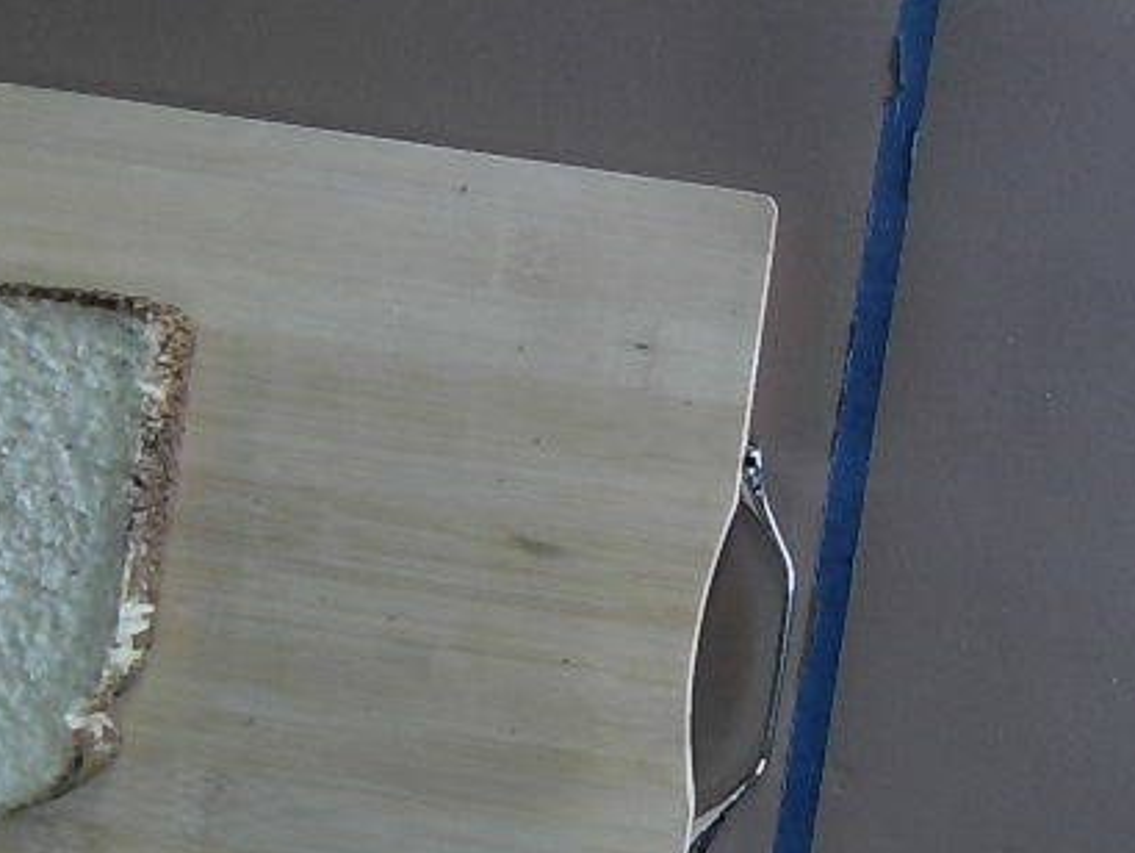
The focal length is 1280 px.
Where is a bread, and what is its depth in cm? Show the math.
Pixel: (12, 408)
Endpoints: (22, 286), (22, 804)
Span in pixels = 804 − 286 = 518 px
Actual span ≈ 13.7 cm
Depth = focal length × actual span / span in pixels = 1280 × 13.7 / 518 = 33.9 cm
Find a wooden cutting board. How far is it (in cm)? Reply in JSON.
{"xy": [383, 837], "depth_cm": 34.5}
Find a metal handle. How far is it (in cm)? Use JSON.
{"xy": [710, 823], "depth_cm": 35.5}
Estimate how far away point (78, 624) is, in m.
0.338
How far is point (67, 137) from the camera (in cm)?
34.1
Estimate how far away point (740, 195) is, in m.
0.343
